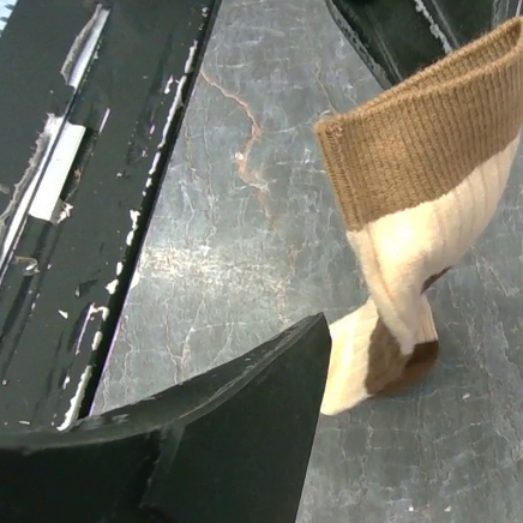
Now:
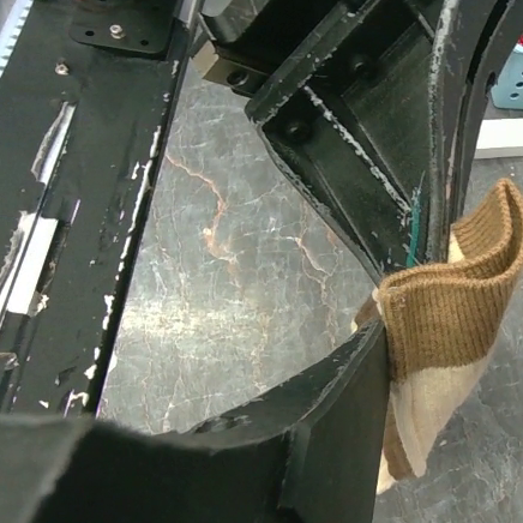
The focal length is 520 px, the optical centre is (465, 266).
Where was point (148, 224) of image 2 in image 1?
[178, 142]
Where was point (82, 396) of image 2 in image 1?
[102, 310]
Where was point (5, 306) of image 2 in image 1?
[28, 210]
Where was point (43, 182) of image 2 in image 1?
[73, 86]
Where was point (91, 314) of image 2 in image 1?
[116, 228]
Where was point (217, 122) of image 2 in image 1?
[256, 44]
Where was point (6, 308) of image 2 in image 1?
[29, 212]
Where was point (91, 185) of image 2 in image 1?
[122, 95]
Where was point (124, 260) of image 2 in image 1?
[152, 176]
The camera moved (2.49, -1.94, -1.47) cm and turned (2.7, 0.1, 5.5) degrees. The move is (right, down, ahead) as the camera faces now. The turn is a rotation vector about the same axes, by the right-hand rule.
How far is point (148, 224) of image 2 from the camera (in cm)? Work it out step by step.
In image 1: (178, 142)
Lens distortion: small
Corrected for the turn = (178, 142) rotated by (-2.7, -0.1, -5.5) degrees = (170, 195)
Shift in y = 195 − 224 = -29 px
Pixels from centre = 195 − 266 = -71 px
Depth = (focal length × move down − pixels from centre × move ahead) / shift = (520 × (-1.94) − (-71) × (-1.47)) / (-29) = (-1008.8 − 104.37) / (-29) = -1113.17 / (-29) = 38.4 cm
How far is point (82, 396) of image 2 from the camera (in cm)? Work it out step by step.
In image 1: (102, 310)
Lens distortion: small
Corrected for the turn = (102, 310) rotated by (-2.7, -0.1, -5.5) degrees = (105, 370)
Shift in y = 370 − 396 = -26 px
Pixels from centre = 370 − 266 = 104 px
Depth = (focal length × move down − pixels from centre × move ahead) / shift = (520 × (-1.94) − 104 × (-1.47)) / (-26) = (-1008.8 − (-152.88)) / (-26) = -855.92 / (-26) = 32.9 cm
